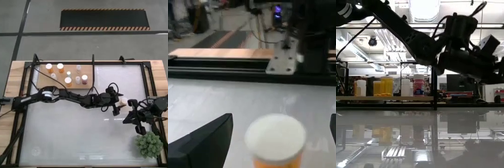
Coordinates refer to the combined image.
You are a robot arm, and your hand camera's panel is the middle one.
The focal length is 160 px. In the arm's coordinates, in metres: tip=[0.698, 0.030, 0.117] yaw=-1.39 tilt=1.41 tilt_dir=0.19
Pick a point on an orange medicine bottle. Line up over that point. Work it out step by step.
Orange medicine bottle: pixel (275, 147)
Going straight down, the gripper lands at: (282, 137)
Offset right in the image ≈ -0.005 m
Offset up in the image ≈ -0.007 m
Image right, in the arm's axes = (cos(yaw), sin(yaw)) = (cos(-1.39), sin(-1.39)) = (0.180, -0.984)
Image up, in the arm's axes = (-sin(yaw), cos(yaw)) = (0.984, 0.180)
Move = offset right × image right + offset up × image up = -0.005 × (0.180, -0.984) + (-0.007) × (0.984, 0.180) = (-0.008, 0.004) m
New position = tip + move = (0.698, 0.030) + (-0.008, 0.004) = (0.690, 0.034) m
Length of the move = √((-0.008)² + 0.004²) = 0.009 m
Lined up already (within 0.02 m)? 0.009 < 0.02, so yes
